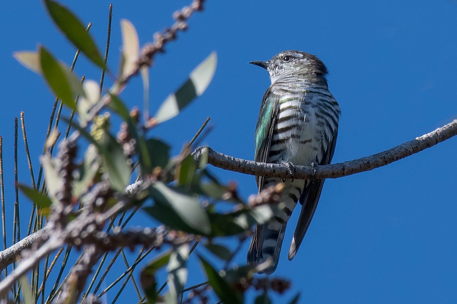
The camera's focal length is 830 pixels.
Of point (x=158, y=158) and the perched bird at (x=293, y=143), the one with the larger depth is the perched bird at (x=293, y=143).
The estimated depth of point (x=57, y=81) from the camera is 0.298 metres.
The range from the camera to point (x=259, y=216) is 0.300 metres.
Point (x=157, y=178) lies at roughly 0.293 metres from the camera.
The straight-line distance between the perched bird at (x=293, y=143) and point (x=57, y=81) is 0.305 metres.
